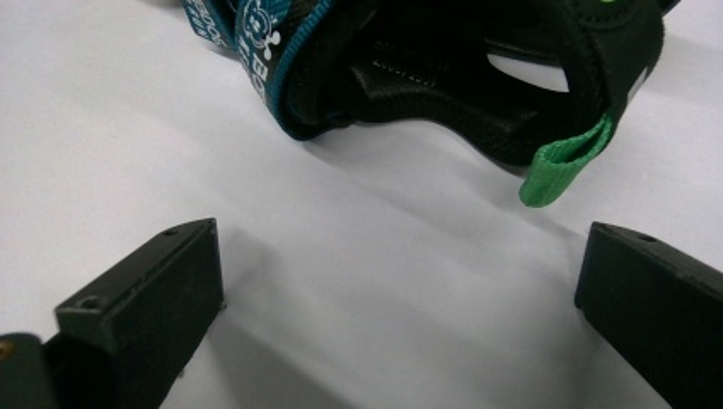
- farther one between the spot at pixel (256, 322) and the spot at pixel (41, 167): the spot at pixel (41, 167)
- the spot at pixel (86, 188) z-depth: 113 millimeters
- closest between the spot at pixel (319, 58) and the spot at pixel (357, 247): the spot at pixel (319, 58)
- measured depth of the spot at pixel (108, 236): 105 millimeters
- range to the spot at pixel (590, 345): 92 millimeters
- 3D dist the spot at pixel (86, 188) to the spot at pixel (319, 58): 87 millimeters
